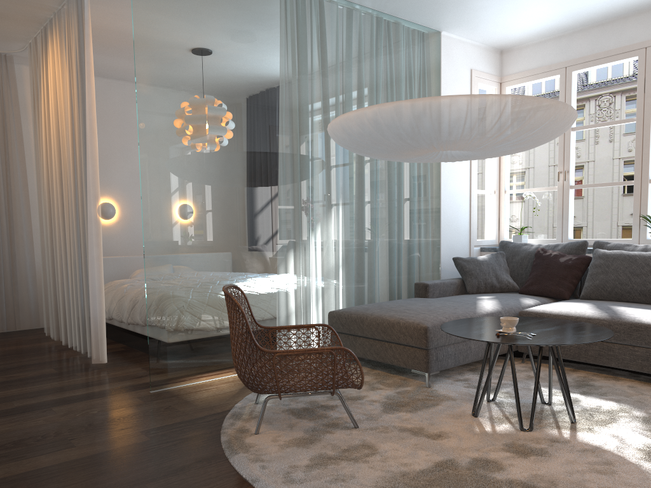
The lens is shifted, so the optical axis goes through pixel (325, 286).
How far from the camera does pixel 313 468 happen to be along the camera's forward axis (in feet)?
7.72

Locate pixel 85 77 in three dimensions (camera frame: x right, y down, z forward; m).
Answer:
(-1.76, -1.53, 4.13)

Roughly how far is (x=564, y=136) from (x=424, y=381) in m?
3.04

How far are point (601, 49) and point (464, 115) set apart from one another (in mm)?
3053

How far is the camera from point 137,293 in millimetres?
4701

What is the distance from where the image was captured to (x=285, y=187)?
4126 millimetres

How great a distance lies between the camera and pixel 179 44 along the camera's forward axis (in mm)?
3540

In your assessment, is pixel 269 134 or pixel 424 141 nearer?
pixel 424 141

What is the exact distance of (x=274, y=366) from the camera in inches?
104

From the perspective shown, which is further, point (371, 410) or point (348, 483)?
point (371, 410)

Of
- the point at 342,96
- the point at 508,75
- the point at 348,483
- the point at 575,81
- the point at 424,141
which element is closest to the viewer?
the point at 348,483

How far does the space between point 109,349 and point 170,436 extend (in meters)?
2.43

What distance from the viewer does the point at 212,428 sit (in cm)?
288

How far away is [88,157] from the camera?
4.05 m

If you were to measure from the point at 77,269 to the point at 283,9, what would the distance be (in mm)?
2522

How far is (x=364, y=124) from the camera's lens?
119 inches

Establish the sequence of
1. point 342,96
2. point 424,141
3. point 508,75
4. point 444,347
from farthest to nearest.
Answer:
point 508,75 → point 342,96 → point 444,347 → point 424,141

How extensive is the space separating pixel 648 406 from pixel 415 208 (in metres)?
2.58

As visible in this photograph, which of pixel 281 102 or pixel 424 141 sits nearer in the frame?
pixel 424 141

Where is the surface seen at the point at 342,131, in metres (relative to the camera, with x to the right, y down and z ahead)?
(0.10, -0.88, 3.22)

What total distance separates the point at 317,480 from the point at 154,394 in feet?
5.43

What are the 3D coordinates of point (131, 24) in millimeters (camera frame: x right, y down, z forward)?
(-1660, -2239, 4805)

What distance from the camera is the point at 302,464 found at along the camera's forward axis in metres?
2.40
